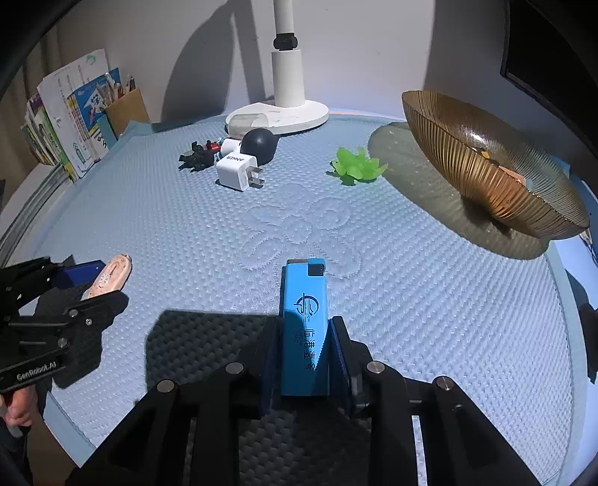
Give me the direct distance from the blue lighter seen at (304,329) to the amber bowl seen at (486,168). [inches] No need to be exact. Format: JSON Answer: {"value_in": 7}
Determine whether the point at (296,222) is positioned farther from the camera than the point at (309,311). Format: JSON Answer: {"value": true}
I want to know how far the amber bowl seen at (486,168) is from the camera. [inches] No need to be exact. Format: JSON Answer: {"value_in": 5}
